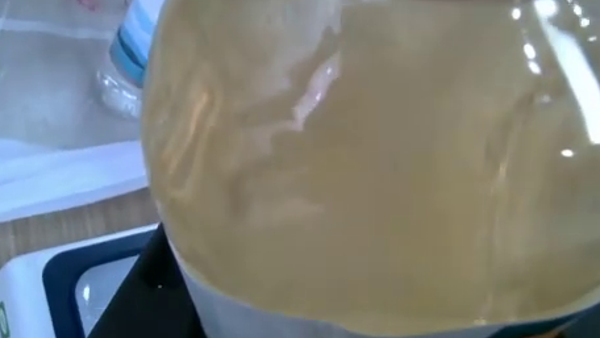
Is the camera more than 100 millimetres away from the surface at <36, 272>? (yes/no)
Yes
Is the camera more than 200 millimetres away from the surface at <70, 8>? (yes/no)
Yes
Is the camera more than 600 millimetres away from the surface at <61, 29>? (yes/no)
No
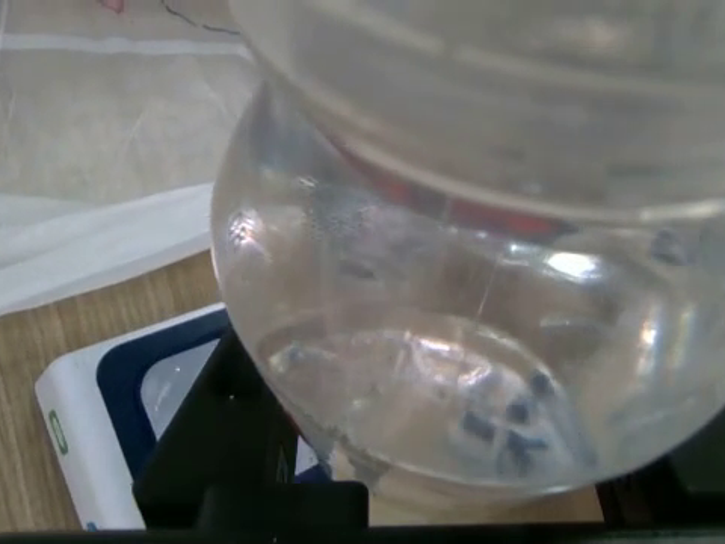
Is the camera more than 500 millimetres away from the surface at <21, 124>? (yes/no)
No
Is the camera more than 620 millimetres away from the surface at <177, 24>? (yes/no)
No
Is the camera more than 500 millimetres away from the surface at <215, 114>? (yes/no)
No
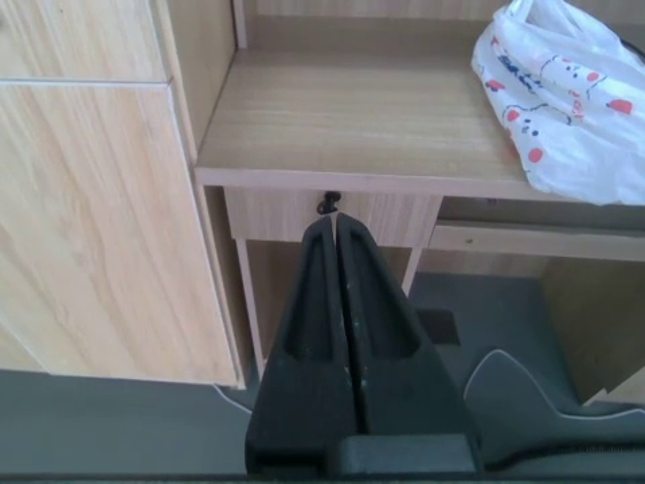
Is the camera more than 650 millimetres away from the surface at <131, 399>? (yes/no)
Yes
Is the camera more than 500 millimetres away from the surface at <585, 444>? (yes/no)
Yes
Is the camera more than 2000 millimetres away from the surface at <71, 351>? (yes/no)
No
